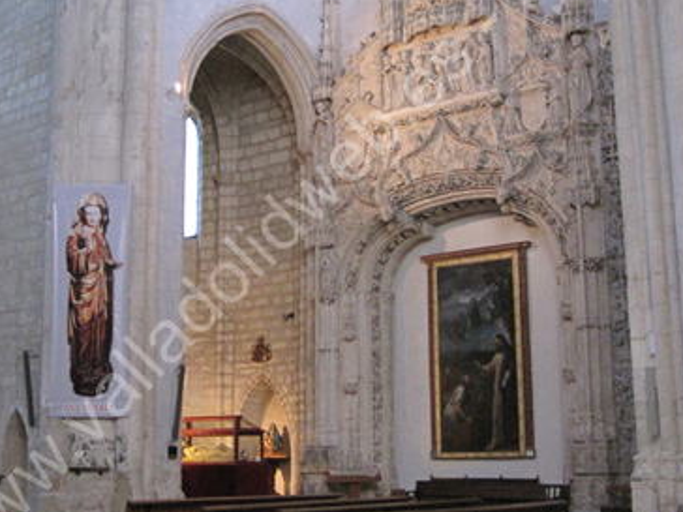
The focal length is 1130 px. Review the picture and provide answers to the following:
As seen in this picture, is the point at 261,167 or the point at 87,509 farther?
the point at 261,167

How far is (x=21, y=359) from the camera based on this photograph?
49.2 feet

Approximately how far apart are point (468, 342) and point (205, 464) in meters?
4.17

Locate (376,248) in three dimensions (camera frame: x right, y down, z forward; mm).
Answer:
(528, -117, 17240)

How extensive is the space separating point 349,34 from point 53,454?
27.1 feet

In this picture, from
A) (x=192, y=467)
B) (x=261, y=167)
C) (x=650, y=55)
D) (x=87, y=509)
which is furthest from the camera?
(x=261, y=167)

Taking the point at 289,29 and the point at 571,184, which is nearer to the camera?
the point at 571,184

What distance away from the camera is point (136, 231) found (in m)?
14.5

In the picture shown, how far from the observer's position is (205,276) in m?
19.5

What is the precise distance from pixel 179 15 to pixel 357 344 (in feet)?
18.1

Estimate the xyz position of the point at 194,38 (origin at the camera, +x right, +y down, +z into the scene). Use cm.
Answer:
(-213, -315, 1623)

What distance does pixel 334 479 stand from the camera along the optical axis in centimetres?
1600

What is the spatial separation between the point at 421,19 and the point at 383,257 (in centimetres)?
366

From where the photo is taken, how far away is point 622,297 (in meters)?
14.4

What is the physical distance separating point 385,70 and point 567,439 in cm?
620

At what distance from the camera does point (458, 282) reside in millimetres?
16763

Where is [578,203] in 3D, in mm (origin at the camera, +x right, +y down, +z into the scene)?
(3123, -692, 14853)

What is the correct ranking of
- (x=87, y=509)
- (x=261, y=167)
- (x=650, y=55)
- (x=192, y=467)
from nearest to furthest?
1. (x=650, y=55)
2. (x=87, y=509)
3. (x=192, y=467)
4. (x=261, y=167)

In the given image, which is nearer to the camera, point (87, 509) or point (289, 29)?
point (87, 509)

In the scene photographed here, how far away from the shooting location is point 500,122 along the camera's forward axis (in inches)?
627

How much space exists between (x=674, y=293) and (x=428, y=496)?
7857 millimetres

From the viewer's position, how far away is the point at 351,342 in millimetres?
17170

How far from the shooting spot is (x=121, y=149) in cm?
1449
